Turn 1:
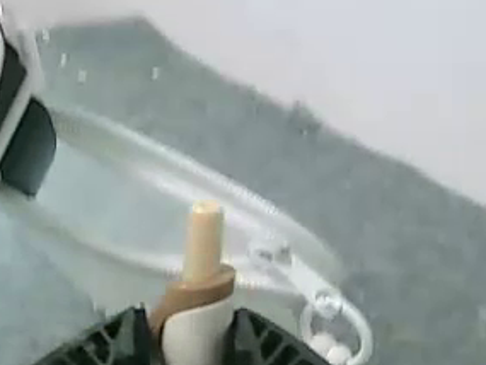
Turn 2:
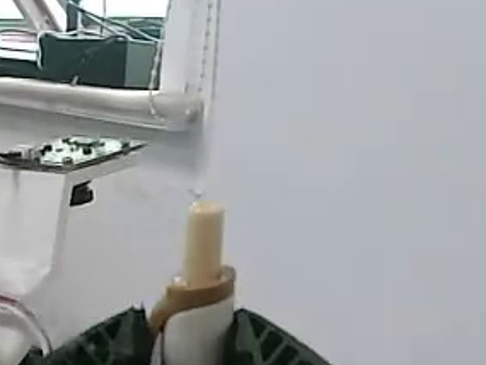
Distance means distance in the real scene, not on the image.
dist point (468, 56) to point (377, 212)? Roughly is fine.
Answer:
about 13 centimeters
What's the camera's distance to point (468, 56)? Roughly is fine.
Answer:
about 51 centimeters
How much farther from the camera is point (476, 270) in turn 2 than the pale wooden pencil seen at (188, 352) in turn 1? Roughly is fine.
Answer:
39 centimeters
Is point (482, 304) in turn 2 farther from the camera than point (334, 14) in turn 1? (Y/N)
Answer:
N
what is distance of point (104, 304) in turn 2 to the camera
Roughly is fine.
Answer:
about 82 centimeters
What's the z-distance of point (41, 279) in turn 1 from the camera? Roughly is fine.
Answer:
about 47 centimeters
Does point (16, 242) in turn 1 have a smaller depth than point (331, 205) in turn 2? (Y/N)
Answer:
Y
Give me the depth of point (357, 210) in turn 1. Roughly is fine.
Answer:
about 58 centimeters
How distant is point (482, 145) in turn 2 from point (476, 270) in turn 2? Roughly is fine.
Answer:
about 8 centimeters
